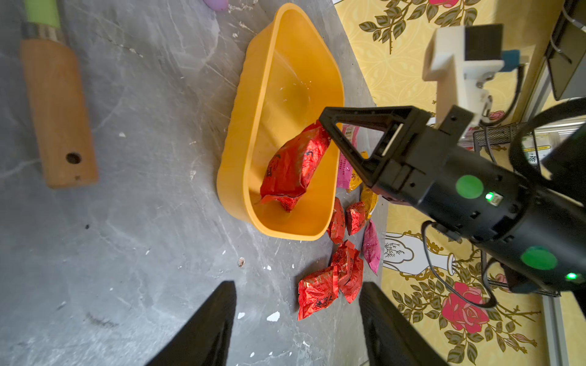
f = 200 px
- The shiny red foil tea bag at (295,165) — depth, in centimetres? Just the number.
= 20.2
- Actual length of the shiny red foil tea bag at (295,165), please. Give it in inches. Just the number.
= 3.5
